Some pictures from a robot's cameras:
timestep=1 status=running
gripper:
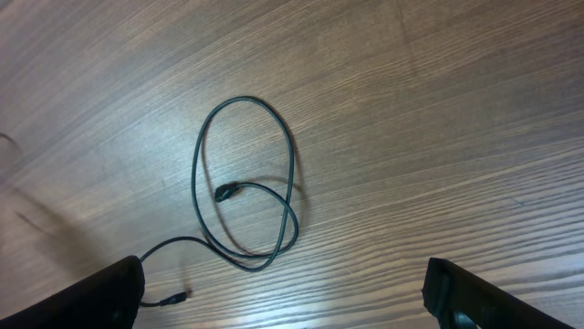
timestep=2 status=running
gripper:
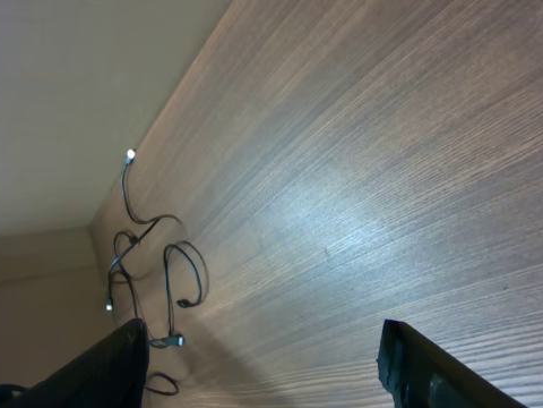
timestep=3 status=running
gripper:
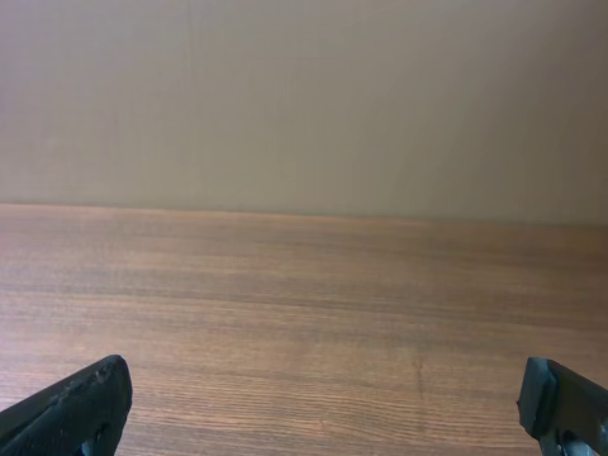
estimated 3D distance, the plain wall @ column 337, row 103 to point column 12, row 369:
18.2 in
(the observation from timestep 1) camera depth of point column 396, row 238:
14.1 in
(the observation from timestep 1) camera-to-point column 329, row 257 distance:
15.2 in
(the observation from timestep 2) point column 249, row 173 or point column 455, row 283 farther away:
point column 249, row 173
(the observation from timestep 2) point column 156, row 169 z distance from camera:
28.4 in
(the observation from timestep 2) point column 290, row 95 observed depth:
18.4 in
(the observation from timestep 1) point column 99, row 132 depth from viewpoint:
18.5 in
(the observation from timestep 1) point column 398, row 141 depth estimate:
13.4 in
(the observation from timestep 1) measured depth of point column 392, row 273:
14.3 in
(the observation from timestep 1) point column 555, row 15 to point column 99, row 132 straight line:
23.6 in
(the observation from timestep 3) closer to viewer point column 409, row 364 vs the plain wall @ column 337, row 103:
point column 409, row 364
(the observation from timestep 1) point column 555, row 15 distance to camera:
11.2 in
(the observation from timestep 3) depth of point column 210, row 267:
19.7 in
